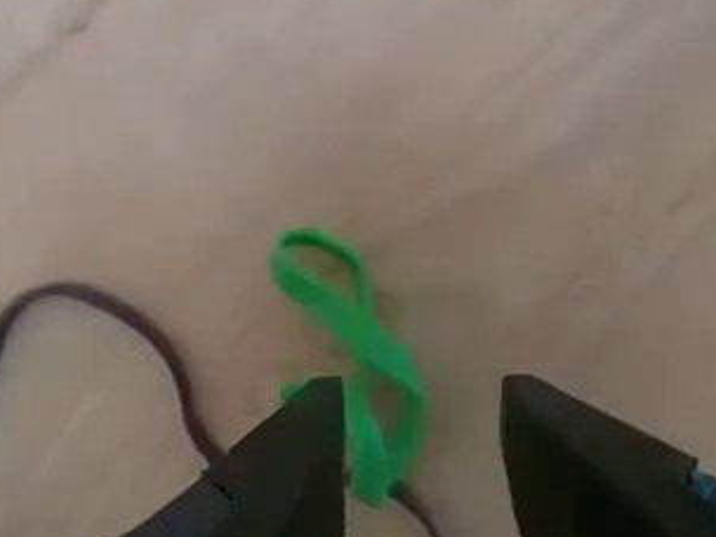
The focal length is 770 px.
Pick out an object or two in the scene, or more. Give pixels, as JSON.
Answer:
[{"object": "dark band", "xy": [67, 290]}]

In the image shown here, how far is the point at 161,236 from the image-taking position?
141 millimetres

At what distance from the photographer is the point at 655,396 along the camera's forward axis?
15.1 cm

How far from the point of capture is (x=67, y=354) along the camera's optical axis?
0.471 ft

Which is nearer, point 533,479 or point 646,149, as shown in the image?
point 533,479

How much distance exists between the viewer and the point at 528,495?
3.63 inches

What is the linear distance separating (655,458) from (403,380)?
0.228 ft

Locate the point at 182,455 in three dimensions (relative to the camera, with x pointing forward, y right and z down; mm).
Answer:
(148, -34, 37)

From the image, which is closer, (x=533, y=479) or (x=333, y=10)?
(x=533, y=479)

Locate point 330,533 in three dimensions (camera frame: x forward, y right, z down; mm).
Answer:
(91, -3, 32)

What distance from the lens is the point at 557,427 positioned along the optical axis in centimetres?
8.6

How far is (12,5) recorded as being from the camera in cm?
13.2

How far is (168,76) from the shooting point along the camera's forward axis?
136 millimetres

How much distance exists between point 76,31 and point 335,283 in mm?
64

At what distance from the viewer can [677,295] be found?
14.7 cm

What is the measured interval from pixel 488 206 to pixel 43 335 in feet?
0.29

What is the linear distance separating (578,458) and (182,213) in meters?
0.09

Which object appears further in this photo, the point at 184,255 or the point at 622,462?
the point at 184,255
